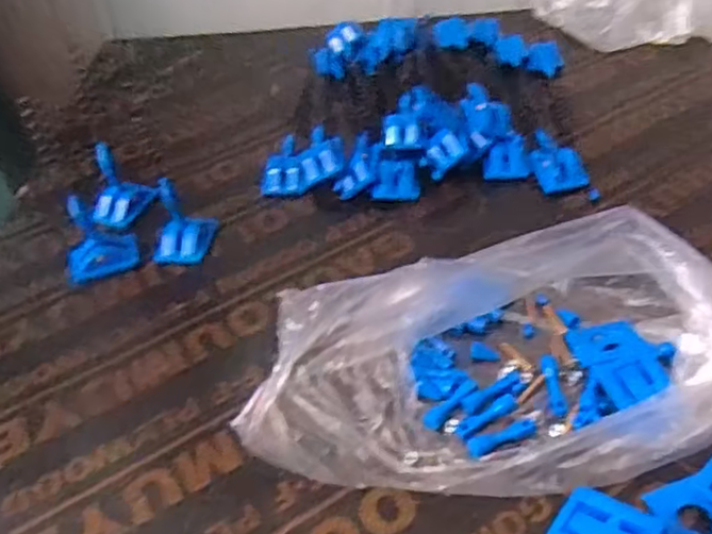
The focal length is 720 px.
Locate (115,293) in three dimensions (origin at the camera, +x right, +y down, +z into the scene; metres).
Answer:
(-0.164, 0.018, 0.508)

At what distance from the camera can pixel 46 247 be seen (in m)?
0.545

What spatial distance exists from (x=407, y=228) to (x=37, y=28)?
453mm

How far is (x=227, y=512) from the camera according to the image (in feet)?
1.246

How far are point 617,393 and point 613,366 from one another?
18 mm

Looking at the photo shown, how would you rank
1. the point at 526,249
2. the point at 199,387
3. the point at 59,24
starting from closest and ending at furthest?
the point at 526,249, the point at 199,387, the point at 59,24

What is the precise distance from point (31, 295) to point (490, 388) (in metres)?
0.321

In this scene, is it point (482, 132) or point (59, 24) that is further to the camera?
point (59, 24)

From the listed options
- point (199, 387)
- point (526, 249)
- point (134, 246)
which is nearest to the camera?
point (526, 249)

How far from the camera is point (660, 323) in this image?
1.347 ft

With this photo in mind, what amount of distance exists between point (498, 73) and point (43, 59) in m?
0.448

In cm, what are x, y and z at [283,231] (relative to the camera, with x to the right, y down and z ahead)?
(-5.3, -2.6, 53.5)

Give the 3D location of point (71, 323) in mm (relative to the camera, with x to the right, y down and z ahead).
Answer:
(-187, 38, 494)

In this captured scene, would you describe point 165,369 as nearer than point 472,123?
Yes

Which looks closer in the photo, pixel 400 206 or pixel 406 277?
pixel 406 277

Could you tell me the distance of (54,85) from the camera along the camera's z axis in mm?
744

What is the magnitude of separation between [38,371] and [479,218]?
0.308 m

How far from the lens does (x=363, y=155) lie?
54.8 cm

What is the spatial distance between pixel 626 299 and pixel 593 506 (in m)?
0.149

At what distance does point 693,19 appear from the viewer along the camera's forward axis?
646 millimetres

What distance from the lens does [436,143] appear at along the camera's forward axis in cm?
55.0

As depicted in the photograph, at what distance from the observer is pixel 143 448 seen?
0.411 metres

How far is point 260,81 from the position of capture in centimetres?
71.4
